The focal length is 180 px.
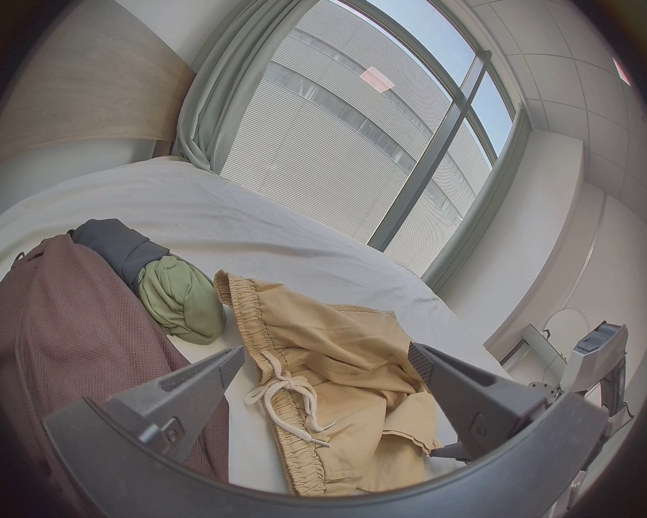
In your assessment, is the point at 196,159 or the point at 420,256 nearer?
the point at 196,159

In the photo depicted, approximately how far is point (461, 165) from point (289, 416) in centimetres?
199.5

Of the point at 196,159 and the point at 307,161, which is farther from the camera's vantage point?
the point at 307,161

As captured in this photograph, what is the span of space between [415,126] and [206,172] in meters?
1.498

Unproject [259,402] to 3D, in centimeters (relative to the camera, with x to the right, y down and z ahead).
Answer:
(-7.0, 15.8, 15.3)

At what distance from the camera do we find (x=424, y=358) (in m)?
0.073

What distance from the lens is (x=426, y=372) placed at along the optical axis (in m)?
0.070

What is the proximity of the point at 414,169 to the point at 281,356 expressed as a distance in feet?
5.276

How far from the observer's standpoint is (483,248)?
1.533m

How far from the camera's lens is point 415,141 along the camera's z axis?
3.786ft

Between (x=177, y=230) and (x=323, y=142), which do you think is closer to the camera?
(x=177, y=230)

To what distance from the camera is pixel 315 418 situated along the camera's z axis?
0.132 m

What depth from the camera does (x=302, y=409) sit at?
6.08 inches

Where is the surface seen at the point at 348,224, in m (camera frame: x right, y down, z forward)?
(0.199, -0.273, 1.372)

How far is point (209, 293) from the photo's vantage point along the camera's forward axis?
0.197 meters

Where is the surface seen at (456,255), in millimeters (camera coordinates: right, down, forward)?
(1411, -38, 1597)

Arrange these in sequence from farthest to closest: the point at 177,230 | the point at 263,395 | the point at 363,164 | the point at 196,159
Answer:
the point at 363,164 > the point at 196,159 > the point at 177,230 > the point at 263,395

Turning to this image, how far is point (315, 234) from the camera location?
2.664 ft

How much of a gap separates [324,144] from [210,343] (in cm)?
120.4

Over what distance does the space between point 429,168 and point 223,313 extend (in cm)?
158.0

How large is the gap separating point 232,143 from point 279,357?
1.106m

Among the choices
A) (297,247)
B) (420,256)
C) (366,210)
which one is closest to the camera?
(297,247)

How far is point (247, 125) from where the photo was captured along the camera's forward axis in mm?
835
